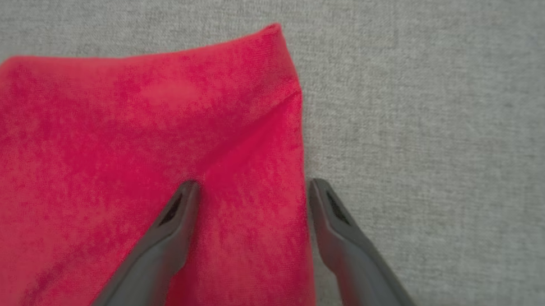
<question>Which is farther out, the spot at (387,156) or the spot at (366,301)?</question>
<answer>spot at (387,156)</answer>
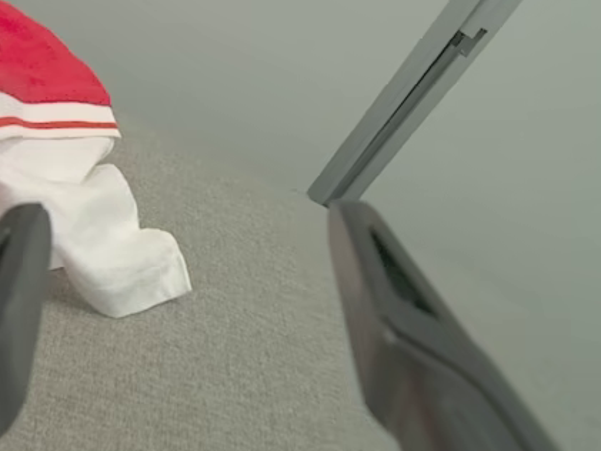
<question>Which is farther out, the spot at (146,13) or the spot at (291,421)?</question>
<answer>spot at (146,13)</answer>
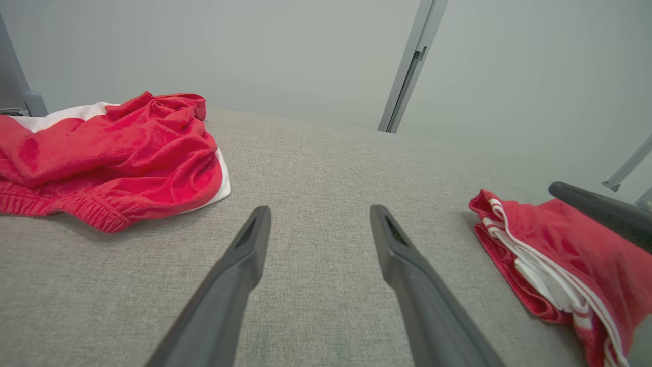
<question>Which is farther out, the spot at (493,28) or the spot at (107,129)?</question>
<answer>spot at (493,28)</answer>
